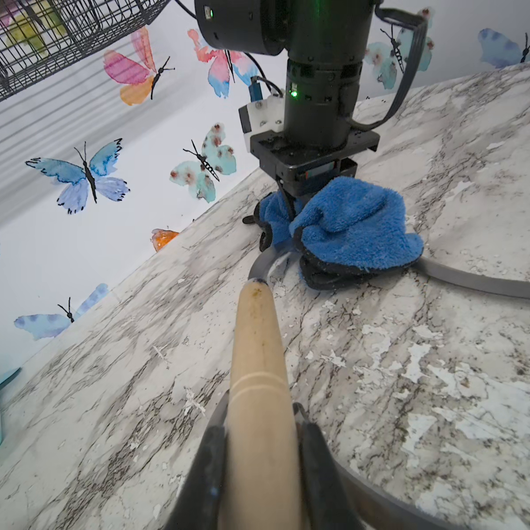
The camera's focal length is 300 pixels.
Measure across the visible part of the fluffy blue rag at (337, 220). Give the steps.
Real size: about 15.1 cm
Edge pixels: (261, 203), (421, 239)
Size in pixels = sqrt((421 - 261)^2 + (239 - 203)^2) = 164 px
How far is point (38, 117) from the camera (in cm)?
43.2
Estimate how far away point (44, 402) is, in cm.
33.2
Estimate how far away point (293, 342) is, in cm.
23.9
